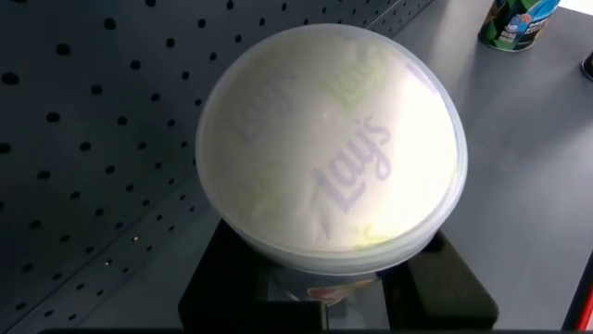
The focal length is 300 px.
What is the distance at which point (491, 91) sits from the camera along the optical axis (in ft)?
1.152

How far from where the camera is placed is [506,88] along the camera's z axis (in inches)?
13.80

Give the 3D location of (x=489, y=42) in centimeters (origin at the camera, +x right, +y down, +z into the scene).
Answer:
(24.7, -16.8, 38.3)

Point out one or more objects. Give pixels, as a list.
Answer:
- white lid (329,153)

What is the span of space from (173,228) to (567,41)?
1.733 ft

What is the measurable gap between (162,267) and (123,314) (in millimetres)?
47

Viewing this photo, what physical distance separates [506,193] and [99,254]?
1.170 ft

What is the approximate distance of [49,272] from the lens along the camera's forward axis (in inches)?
8.27

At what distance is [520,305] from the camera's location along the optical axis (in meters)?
0.225

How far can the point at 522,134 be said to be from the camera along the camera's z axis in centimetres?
31.3

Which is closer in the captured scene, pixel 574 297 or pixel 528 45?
pixel 574 297

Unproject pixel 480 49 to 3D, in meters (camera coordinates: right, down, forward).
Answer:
(0.241, -0.162, 0.393)

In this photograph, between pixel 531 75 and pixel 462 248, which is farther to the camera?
pixel 531 75

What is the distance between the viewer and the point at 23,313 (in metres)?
0.213

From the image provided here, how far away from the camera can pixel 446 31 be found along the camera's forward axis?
0.424 m

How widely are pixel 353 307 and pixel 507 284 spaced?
0.121 metres

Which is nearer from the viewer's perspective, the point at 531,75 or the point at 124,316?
the point at 124,316

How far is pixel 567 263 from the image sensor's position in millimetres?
238
